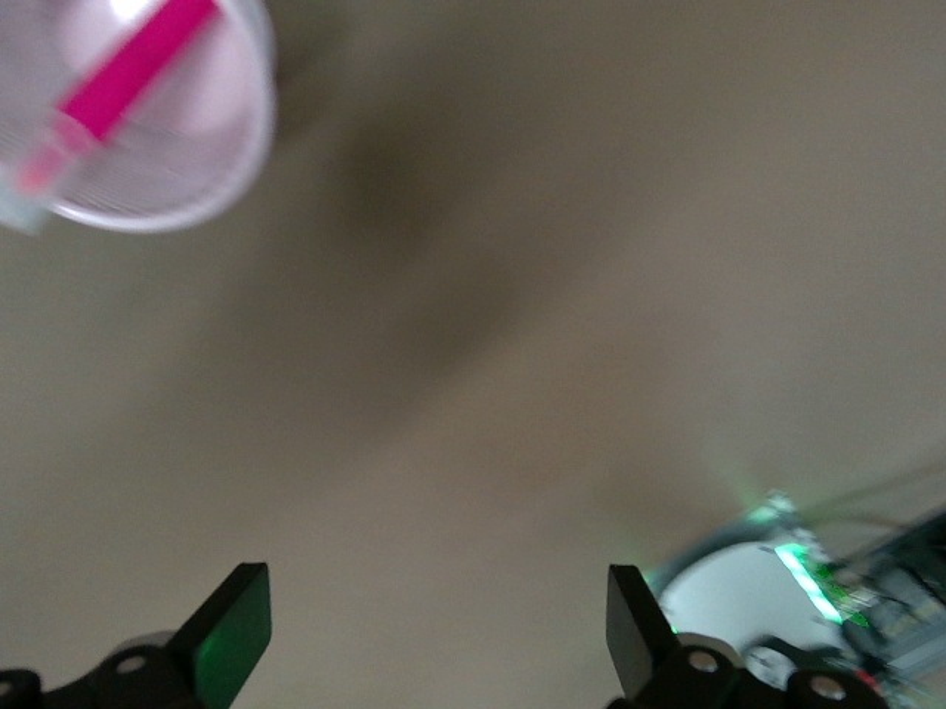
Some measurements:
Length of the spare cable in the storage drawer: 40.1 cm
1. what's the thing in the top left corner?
It's a pale, round, cup-like container with a bright pink stick-shaped object across it.
2. What is the Euclidean distance from the gripper fingertips to the marker near (x=135, y=76)?
Around 18.7 centimeters.
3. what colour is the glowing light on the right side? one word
Green
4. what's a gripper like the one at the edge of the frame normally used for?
Grasping and holding objects
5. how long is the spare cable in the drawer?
The spare cable is 40.1 cm long.
